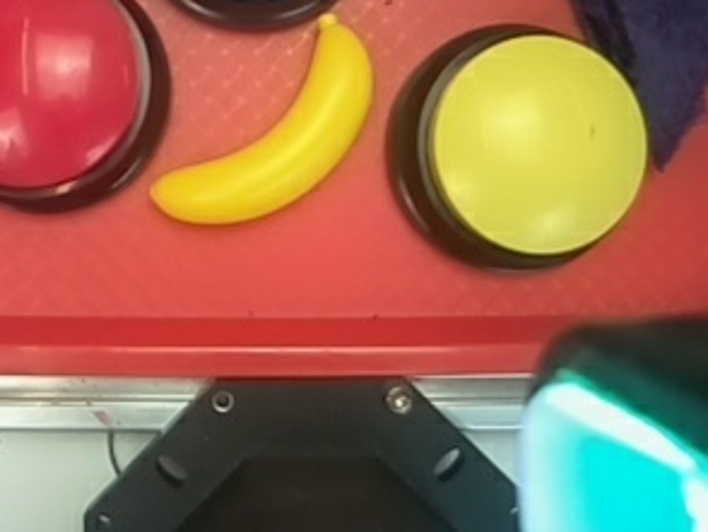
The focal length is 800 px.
I'd like the distance from the camera to the plastic banana at column 275, row 143. Answer in centimeters. Answer in a sentence.
Answer:
From the lens, the plastic banana at column 275, row 143 is about 25.8 cm away.
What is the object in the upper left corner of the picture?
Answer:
A red push button
I want to know how far the larger red button at column 34, row 75 is from the camera. Answer in centimeters. Answer in a sentence.
Answer:
Relative to the camera, the larger red button at column 34, row 75 sits at a depth of 23.2 cm.
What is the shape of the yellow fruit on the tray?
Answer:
It is long and curved, with tapered ends.
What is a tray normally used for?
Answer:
It is normally used for holding or carrying items.
camera to pixel column 42, row 203 distance pls
Answer in centimeters. Answer in a sentence.
Answer:
Relative to the camera, pixel column 42, row 203 sits at a depth of 25.2 cm.
